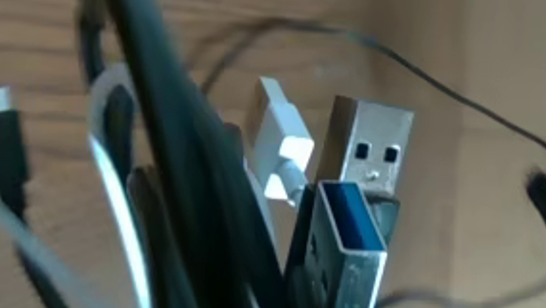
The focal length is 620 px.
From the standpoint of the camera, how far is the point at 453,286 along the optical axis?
1.031 metres

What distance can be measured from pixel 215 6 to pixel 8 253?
0.615ft

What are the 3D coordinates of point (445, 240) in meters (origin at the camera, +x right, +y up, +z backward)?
(0.271, -0.135, -0.971)

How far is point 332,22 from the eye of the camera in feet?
1.721

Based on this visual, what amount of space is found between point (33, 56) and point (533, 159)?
83.8 centimetres

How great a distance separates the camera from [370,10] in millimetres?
600

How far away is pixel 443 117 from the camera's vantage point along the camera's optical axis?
2.916 ft

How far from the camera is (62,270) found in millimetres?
271

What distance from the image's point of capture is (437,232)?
0.915m

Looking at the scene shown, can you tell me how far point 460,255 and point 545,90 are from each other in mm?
297

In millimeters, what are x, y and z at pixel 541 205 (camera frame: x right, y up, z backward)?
(216, -41, -493)

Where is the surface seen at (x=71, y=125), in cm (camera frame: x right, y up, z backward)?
(-9.0, 1.3, -28.2)

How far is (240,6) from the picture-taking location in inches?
15.58

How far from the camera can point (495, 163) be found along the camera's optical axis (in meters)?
0.964

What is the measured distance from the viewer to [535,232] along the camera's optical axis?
951 millimetres
